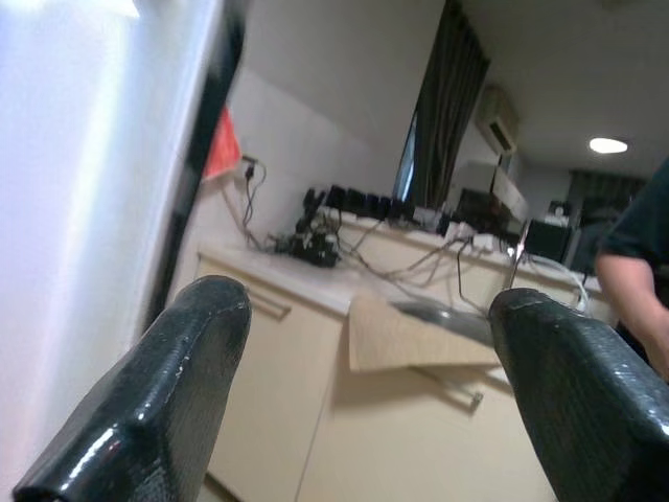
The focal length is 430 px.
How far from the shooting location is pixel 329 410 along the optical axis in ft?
3.201

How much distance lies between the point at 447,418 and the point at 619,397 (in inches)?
33.91

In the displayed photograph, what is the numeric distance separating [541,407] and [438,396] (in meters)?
0.835

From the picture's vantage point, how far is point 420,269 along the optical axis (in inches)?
46.70

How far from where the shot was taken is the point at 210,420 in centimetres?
8.0

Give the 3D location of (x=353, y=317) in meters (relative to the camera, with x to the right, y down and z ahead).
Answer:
(0.035, 0.142, 0.903)

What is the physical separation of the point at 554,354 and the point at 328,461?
1.002 meters

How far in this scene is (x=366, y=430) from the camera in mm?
923

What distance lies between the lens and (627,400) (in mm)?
60

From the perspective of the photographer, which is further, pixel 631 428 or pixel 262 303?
pixel 262 303

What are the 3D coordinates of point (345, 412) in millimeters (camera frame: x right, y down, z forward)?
(18, 364, 953)

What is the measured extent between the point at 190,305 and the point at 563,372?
0.068 metres

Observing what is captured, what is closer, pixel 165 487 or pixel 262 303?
pixel 165 487

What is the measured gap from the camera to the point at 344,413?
3.131 ft

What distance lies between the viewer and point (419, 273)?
3.891 ft

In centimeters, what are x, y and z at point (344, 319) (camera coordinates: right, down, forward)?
(1.6, 15.5, 95.8)

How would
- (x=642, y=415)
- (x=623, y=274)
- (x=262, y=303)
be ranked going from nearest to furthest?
(x=642, y=415) < (x=623, y=274) < (x=262, y=303)

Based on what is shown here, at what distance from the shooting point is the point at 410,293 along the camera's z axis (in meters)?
1.146

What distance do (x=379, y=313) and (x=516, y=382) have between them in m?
0.817

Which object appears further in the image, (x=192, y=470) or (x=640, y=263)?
(x=640, y=263)

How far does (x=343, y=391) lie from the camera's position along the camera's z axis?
96.1 centimetres

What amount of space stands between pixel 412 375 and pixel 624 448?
863mm

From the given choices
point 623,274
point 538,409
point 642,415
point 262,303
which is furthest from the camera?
point 262,303
